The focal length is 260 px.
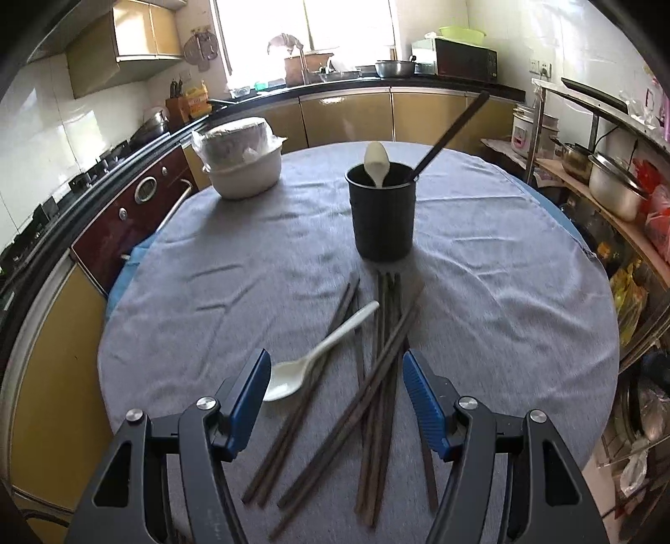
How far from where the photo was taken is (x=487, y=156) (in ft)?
3.54

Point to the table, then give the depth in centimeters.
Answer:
(502, 293), 25.2 centimeters

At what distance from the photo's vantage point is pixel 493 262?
0.28m

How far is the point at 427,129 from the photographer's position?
1061 millimetres

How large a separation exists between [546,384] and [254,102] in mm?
1302

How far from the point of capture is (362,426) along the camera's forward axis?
0.19 m

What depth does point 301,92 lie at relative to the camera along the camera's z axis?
35.26 inches

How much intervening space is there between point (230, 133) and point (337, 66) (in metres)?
1.06

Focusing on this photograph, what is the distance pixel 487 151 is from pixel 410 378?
1.45 meters

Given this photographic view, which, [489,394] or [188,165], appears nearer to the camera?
[489,394]

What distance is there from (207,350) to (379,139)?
1.21 m

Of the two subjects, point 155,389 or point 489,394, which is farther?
point 155,389

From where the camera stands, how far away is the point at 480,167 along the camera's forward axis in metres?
0.49

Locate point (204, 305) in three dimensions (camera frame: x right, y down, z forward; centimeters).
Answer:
(-16.7, 2.3, 30.1)

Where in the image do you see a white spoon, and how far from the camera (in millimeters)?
(311, 361), 228 millimeters

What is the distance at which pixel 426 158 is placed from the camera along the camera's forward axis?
211mm

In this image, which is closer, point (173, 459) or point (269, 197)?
point (173, 459)

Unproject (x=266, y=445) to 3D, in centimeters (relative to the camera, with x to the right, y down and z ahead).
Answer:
(-5.7, 13.4, 18.4)

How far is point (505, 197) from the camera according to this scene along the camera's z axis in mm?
388
